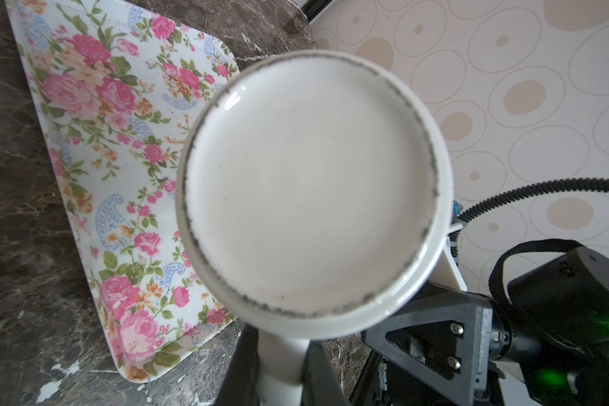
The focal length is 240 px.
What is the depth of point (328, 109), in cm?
6.1
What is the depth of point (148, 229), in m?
0.197
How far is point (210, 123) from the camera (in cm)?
6.5
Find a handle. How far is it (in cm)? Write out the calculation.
Pixel: (281, 369)
Opposite edges: (259, 368), (301, 374)
Size in pixels = √((301 − 259)² + (374 − 368)²) = 42 px
Real size ≈ 1.2 cm
Depth = focal length × real size / size in pixels = 240 × 1.2 / 42 = 6.9 cm
